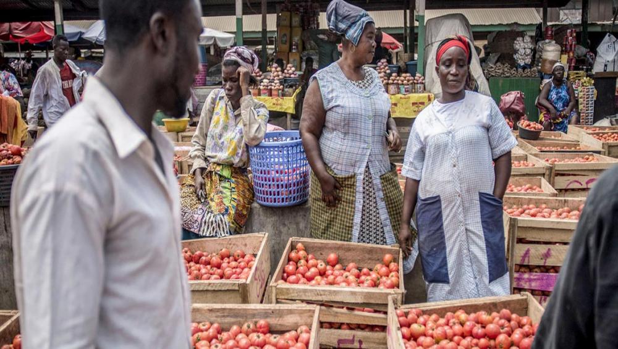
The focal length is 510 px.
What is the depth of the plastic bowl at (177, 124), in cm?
761.3
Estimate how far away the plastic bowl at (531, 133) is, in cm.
687.5
